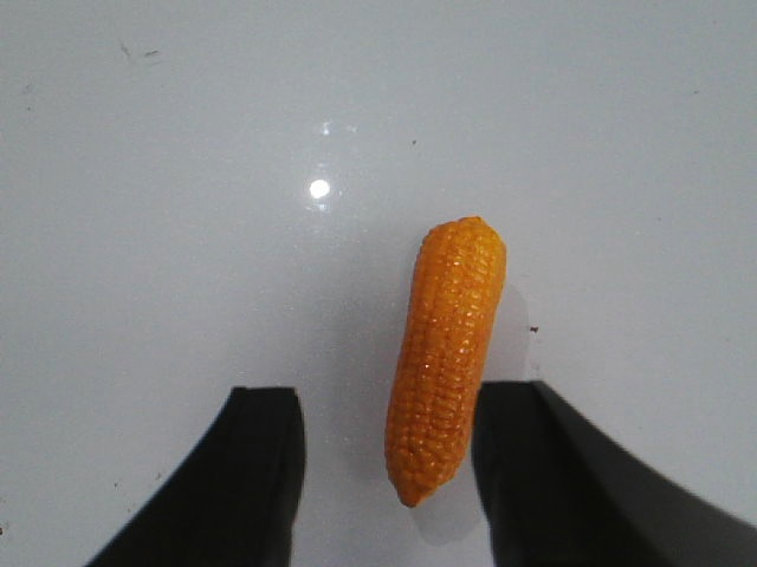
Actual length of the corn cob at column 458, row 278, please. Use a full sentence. The longest side of the corn cob at column 458, row 278 is approximately 5.3 in.
